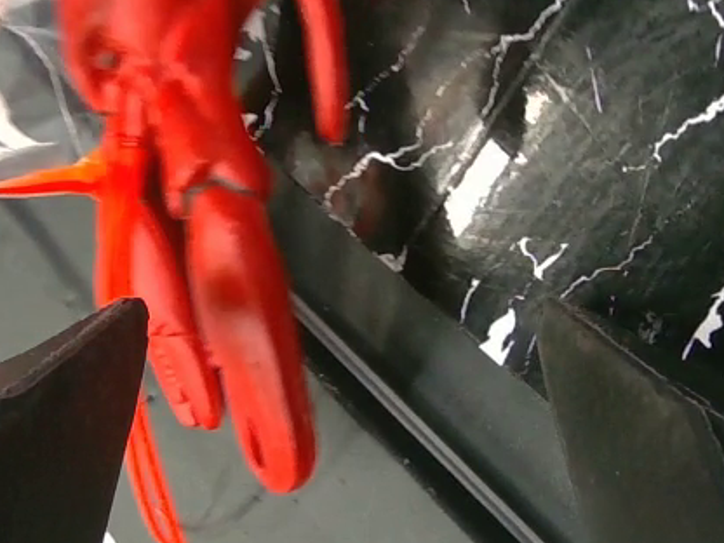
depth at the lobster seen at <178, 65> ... 144 millimeters
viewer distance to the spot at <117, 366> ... 131 millimeters
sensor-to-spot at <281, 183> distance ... 205 millimeters
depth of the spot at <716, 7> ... 136 millimeters
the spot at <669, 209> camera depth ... 146 millimeters
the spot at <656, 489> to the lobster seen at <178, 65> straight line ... 119 millimeters
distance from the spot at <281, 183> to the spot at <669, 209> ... 108 millimeters
